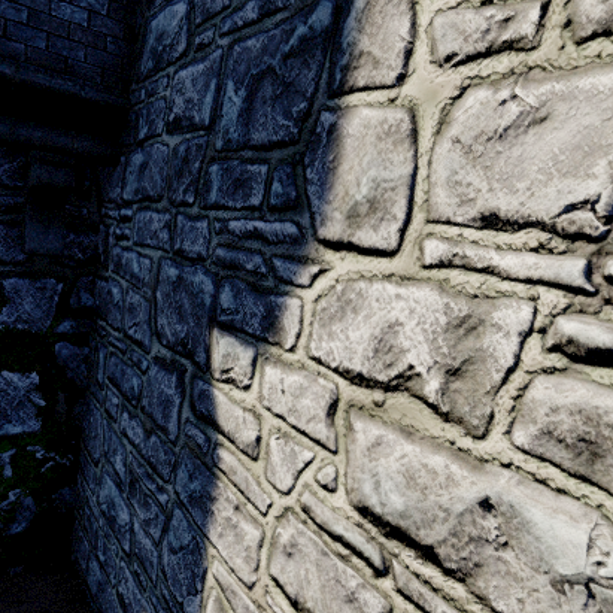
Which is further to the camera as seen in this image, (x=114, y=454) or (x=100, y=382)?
(x=100, y=382)

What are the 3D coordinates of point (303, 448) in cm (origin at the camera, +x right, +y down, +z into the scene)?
(-2, 60, 202)

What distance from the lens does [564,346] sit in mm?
1294

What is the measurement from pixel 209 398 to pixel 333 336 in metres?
1.05

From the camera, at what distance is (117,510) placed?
3709 millimetres

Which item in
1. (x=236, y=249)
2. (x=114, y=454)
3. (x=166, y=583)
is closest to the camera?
(x=236, y=249)

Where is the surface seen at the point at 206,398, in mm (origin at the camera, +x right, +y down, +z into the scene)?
(-579, 527, 2648)

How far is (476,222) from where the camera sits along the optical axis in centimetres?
148

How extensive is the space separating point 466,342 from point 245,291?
120 centimetres

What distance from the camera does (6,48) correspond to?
313 cm

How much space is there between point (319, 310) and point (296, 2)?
138cm

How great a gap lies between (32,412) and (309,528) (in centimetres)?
343

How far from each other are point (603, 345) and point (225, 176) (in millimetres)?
1921

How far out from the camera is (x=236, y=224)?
2.47 m

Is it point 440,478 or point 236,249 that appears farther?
point 236,249

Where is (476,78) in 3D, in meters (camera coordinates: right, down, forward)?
(0.49, -0.67, 1.50)

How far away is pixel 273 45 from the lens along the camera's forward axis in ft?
7.46

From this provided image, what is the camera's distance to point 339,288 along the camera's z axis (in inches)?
74.5

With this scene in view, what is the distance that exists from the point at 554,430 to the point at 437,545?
532 millimetres

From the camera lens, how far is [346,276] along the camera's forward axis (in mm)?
1864

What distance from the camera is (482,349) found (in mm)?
1453

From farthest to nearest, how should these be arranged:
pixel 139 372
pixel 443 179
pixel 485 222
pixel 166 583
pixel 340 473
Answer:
pixel 139 372
pixel 166 583
pixel 340 473
pixel 443 179
pixel 485 222

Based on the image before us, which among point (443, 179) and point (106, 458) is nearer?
point (443, 179)
